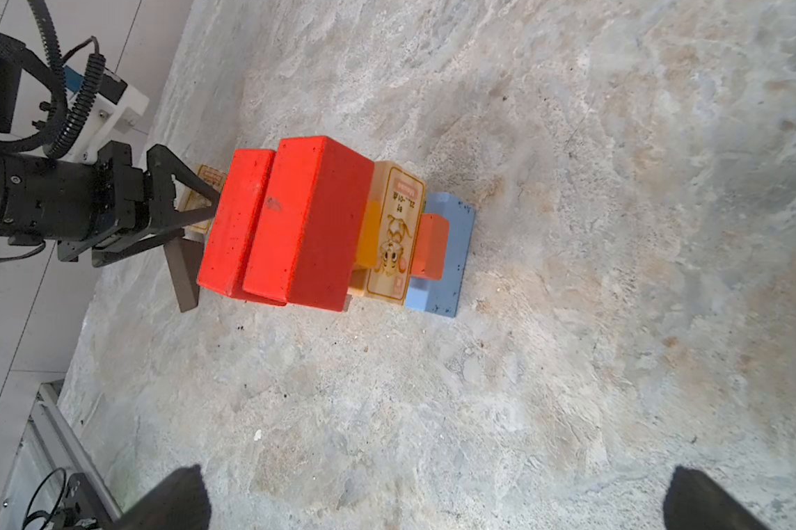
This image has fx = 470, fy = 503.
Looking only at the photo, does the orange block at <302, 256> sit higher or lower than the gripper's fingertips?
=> In the photo, the orange block at <302, 256> appears higher than the gripper's fingertips.
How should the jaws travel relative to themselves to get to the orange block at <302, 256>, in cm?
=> 4.6 centimetres left, 0.2 centimetres up and 8.7 centimetres forward to get there.
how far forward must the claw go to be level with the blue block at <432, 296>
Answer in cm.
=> 14.2 centimetres.
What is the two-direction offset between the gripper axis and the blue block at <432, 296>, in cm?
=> Aligning the claw with the blue block at <432, 296> in gripper coordinates takes 0.2 centimetres right and 5.2 centimetres down.
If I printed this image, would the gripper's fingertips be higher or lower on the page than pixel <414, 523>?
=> The gripper's fingertips are higher in the image.
